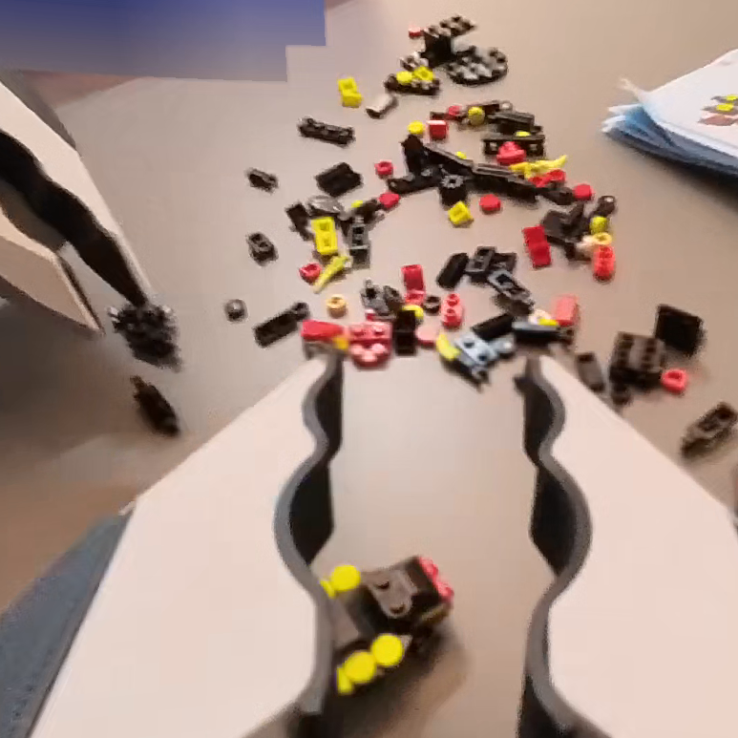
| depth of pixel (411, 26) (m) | 0.449 |
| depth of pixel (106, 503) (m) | 0.265 |
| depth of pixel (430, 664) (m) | 0.207 |
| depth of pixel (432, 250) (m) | 0.324 |
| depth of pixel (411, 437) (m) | 0.262 |
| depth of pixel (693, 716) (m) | 0.065 |
